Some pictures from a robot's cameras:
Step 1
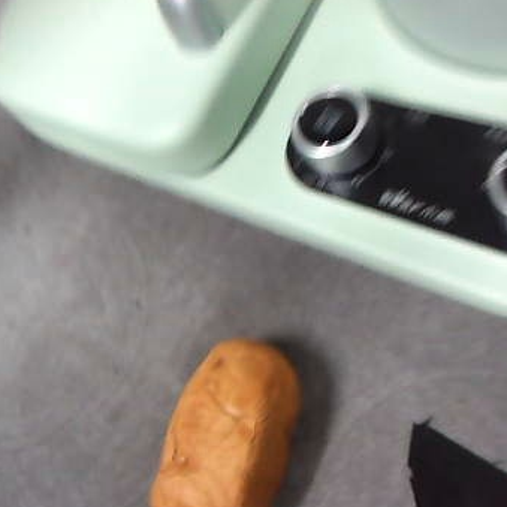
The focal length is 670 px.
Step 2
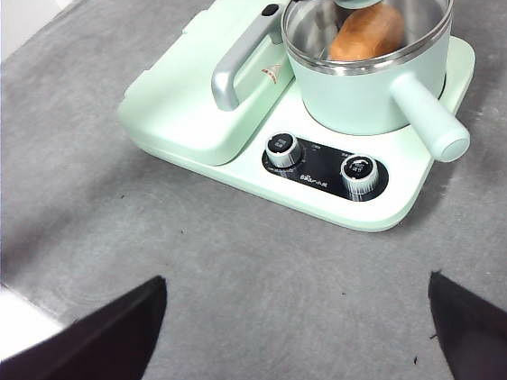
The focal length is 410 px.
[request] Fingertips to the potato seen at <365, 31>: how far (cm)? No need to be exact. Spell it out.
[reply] thirty-one centimetres
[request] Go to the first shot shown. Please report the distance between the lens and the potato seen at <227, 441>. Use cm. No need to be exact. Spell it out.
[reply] twenty-nine centimetres
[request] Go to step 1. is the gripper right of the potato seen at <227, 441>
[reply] no
